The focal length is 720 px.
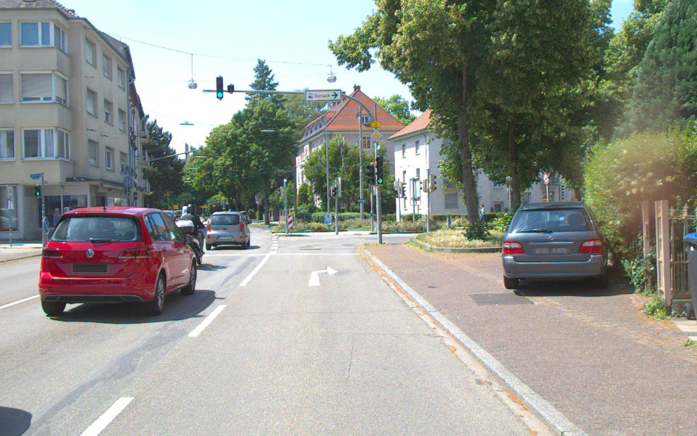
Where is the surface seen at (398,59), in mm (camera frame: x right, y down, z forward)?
(1460, -4441, 21189)

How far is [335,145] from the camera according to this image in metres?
78.7

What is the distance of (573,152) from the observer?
96.5 ft

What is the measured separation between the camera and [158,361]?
749 cm

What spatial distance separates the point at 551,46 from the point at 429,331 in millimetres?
15243

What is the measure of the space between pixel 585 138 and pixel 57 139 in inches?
1095

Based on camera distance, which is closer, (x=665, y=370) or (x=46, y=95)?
(x=665, y=370)

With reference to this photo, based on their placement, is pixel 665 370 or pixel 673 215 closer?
pixel 665 370

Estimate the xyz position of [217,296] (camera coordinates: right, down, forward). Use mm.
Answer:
(-2429, 1382, 13352)

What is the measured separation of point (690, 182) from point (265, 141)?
70.1 m

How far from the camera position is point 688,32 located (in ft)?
51.8

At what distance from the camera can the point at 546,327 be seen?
9161 mm

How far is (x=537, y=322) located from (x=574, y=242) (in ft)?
9.44

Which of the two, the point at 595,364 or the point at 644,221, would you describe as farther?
the point at 644,221

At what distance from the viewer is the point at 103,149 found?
4653cm

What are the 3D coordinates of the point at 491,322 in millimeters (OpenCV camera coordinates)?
(1926, 1338, 9761)

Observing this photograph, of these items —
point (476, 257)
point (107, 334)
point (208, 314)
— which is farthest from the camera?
point (476, 257)

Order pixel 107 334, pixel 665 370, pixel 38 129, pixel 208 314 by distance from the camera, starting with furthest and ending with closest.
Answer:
pixel 38 129 > pixel 208 314 > pixel 107 334 > pixel 665 370

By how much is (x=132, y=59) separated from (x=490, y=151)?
3621cm

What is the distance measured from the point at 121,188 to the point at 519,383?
42.7 meters

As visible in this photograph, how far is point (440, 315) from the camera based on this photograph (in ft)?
34.8

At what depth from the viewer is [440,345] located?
8520 millimetres

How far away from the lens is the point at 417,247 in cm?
2558
